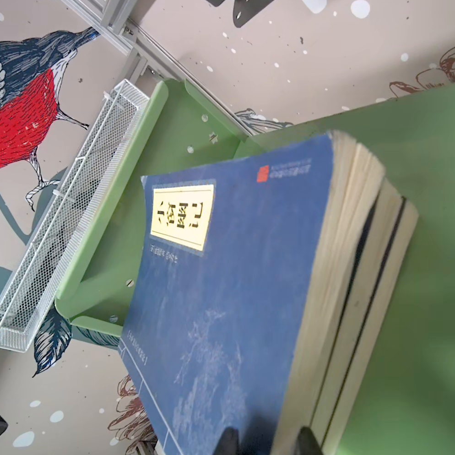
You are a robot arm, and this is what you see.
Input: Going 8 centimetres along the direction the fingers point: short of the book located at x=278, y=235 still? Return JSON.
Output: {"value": false}
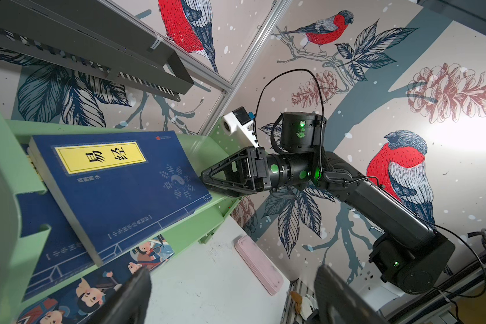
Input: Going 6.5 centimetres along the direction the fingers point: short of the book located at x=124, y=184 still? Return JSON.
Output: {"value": true}
